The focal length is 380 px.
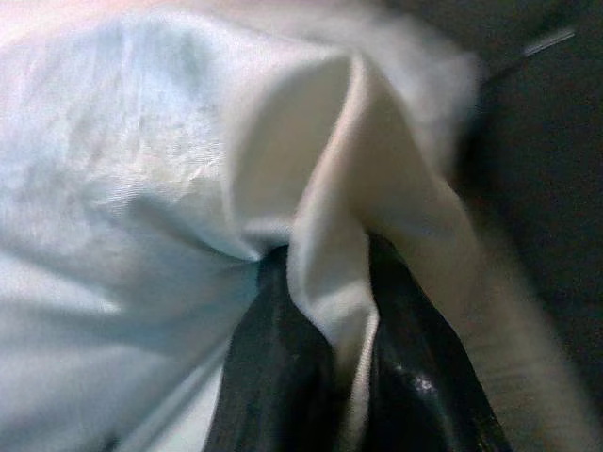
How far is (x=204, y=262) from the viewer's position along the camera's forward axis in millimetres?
84

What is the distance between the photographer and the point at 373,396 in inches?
2.38

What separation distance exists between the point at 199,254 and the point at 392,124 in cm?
4.7

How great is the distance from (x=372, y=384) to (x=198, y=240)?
4.4 centimetres

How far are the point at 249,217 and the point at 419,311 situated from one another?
0.03 m

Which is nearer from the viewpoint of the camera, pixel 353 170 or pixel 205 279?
pixel 353 170

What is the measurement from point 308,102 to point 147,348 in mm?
69

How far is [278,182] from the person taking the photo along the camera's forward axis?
69 mm

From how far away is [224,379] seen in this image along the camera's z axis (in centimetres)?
6.3

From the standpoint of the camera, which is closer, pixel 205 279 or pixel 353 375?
pixel 353 375

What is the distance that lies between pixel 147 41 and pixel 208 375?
0.261 ft

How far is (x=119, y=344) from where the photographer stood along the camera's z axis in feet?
0.30

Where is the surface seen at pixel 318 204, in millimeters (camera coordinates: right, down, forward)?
(3, -3, 60)

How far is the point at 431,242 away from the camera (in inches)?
3.76

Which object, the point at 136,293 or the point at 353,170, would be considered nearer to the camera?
the point at 353,170

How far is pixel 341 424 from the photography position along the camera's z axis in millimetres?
61

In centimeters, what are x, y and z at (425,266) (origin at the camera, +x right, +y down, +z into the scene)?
(3.1, 1.1, 9.9)

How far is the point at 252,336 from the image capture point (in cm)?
6.2

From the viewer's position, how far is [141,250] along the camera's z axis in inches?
3.21

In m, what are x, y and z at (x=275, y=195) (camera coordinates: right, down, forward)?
(-0.005, -0.005, 0.069)

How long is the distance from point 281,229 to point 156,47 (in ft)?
0.16
